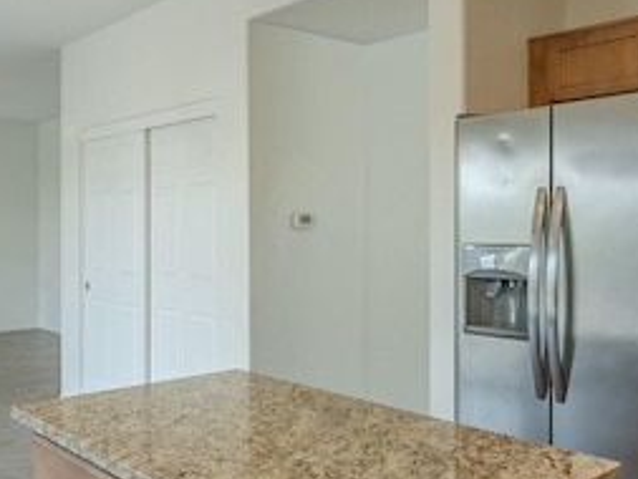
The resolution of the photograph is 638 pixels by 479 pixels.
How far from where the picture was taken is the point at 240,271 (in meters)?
3.76

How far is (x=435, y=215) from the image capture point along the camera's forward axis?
9.38 feet

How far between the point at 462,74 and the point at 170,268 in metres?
2.40

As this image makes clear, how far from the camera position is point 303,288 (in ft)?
12.9

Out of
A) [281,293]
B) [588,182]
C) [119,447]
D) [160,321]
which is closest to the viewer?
[119,447]

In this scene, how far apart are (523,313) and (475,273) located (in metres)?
0.21

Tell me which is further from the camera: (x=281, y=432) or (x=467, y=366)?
(x=467, y=366)

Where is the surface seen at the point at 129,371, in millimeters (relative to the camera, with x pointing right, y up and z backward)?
(-1279, -887, -4911)

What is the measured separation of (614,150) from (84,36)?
4109 mm

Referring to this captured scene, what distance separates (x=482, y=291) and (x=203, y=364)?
6.70 feet

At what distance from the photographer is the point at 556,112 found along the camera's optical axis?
7.74 feet

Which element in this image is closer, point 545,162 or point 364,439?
point 364,439

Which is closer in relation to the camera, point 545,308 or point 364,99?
point 545,308

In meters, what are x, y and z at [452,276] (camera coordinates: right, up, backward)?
(0.50, -0.13, -2.77)

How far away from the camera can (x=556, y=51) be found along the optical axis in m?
2.95

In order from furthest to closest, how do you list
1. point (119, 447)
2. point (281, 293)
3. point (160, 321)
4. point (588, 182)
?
1. point (160, 321)
2. point (281, 293)
3. point (588, 182)
4. point (119, 447)

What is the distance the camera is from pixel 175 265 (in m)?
4.43

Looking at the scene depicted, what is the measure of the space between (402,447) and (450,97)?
161cm

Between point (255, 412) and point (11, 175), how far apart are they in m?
8.47

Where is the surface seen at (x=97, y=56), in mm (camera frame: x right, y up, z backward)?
(-1572, 1295, -5084)

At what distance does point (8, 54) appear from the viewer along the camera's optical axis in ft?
18.7

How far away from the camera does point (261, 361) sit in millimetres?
3742

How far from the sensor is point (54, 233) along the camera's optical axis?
30.4ft
